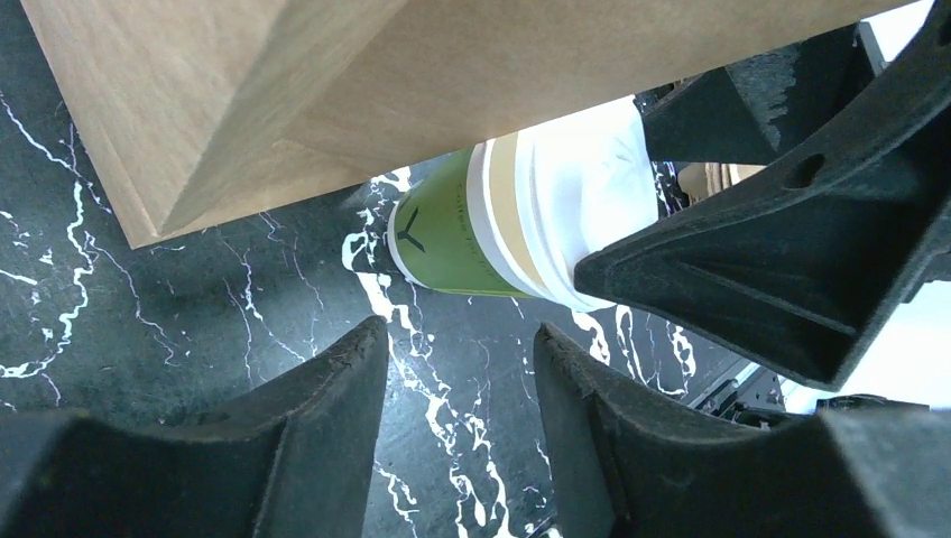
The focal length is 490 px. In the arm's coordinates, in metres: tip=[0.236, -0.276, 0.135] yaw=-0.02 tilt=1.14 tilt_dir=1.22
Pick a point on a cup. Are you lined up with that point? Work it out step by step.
Cup: pixel (449, 241)
Spot straight below the gripper: (324, 338)
Offset right in the image ≈ 0.029 m
Offset up in the image ≈ 0.041 m
Image right, in the arm's axes = (cos(yaw), sin(yaw)) = (cos(-0.02), sin(-0.02)) = (1.000, -0.020)
Image up, in the arm's axes = (-sin(yaw), cos(yaw)) = (0.020, 1.000)
Move = offset right × image right + offset up × image up = 0.029 × (1.000, -0.020) + 0.041 × (0.020, 1.000) = (0.030, 0.040) m
Target = tip + move = (0.236, -0.276) + (0.030, 0.040) = (0.266, -0.236) m
Distance to move = √(0.030² + 0.040²) = 0.050 m
Lined up (within 0.02 m)? 0.050 ≥ 0.02, so no
